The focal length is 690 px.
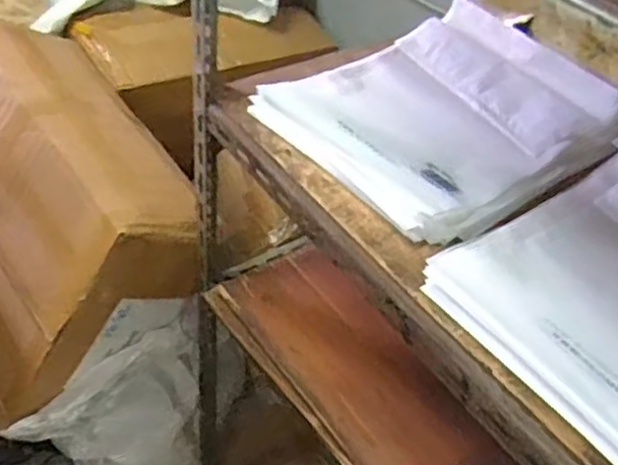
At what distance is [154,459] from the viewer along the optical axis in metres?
1.26

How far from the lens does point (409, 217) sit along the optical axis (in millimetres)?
691

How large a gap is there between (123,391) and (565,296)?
777 mm

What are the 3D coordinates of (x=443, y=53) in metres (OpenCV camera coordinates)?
(0.180, -0.238, 0.923)

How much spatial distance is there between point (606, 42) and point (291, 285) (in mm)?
738

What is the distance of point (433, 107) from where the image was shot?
0.86 metres

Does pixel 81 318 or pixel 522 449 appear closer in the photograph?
pixel 522 449

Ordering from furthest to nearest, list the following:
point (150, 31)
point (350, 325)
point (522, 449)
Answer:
point (150, 31)
point (350, 325)
point (522, 449)

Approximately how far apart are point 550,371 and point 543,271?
129 millimetres

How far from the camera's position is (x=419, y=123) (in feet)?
2.78

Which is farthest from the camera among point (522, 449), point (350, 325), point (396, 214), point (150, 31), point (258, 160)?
point (150, 31)

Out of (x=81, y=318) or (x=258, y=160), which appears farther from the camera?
(x=81, y=318)

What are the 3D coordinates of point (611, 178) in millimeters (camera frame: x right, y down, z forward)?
(340, -60, 764)

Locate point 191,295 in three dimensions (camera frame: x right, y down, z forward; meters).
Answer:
(-0.199, 0.106, 1.169)

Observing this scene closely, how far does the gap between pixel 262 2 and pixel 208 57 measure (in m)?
0.64

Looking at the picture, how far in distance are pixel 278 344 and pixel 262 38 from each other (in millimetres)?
766

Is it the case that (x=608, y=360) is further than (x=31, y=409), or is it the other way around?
(x=31, y=409)

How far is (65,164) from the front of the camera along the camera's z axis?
1025mm

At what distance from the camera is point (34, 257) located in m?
1.06

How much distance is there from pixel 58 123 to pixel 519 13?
826 mm

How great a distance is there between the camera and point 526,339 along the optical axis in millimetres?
585

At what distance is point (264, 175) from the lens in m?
0.82

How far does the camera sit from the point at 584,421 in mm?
529
